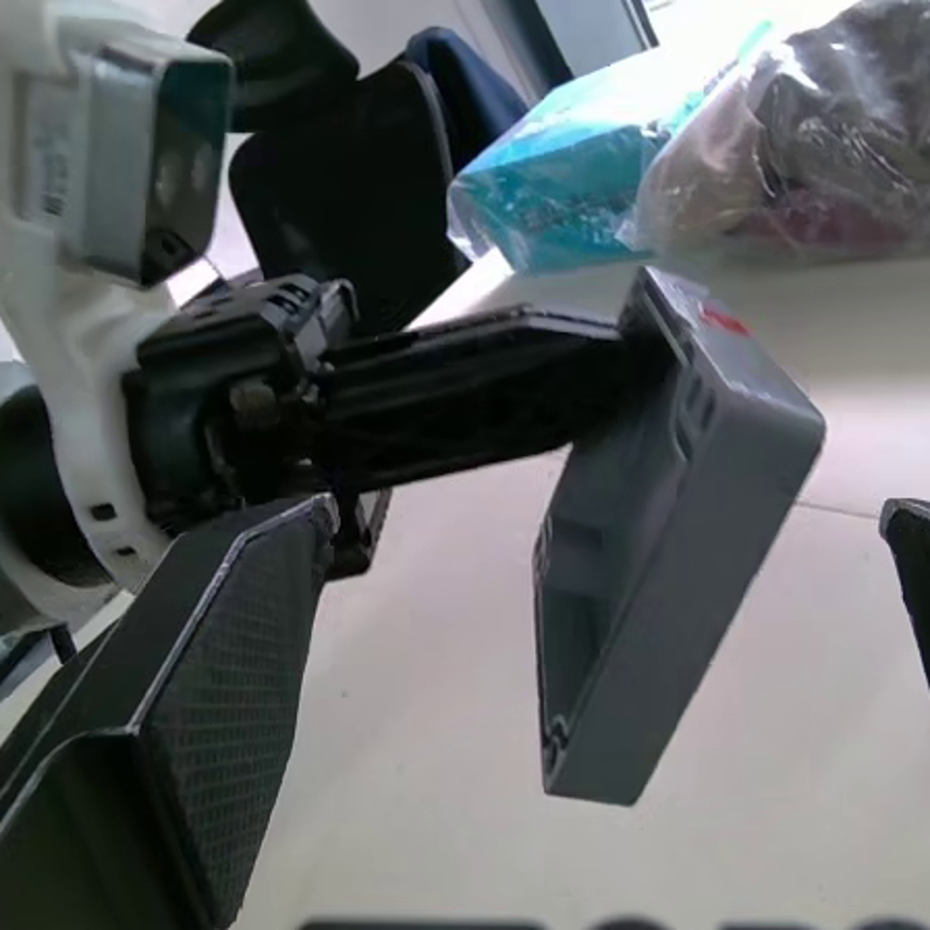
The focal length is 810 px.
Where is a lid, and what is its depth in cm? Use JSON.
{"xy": [669, 520], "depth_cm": 10.3}
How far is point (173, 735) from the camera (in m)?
0.063
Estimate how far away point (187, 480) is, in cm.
15.1
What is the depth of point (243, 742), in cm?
7.5
